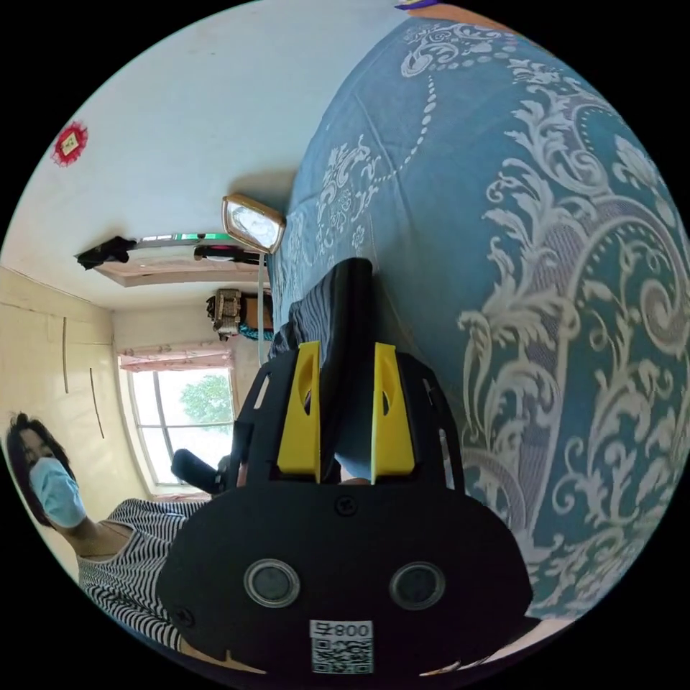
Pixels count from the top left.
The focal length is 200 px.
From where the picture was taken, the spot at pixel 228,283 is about 2331 mm away.
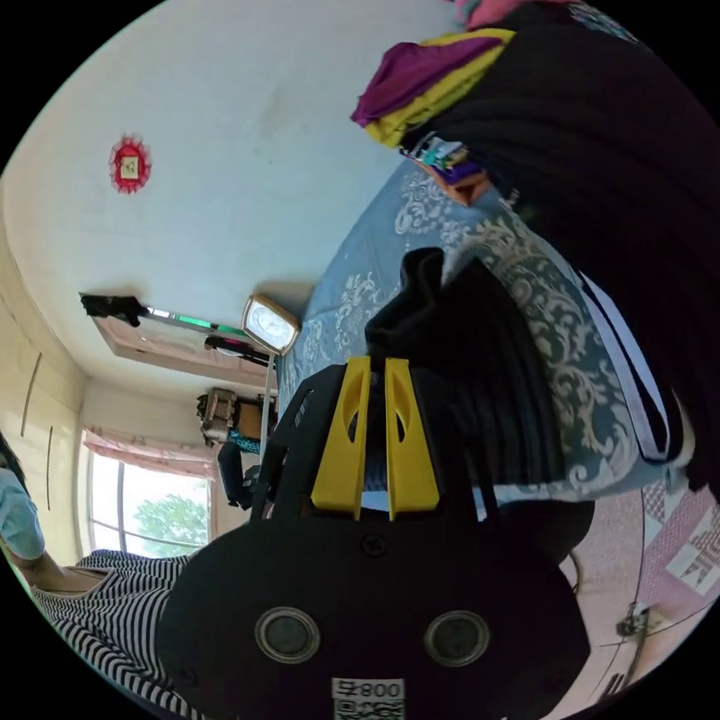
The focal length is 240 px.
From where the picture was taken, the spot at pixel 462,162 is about 332 mm away.
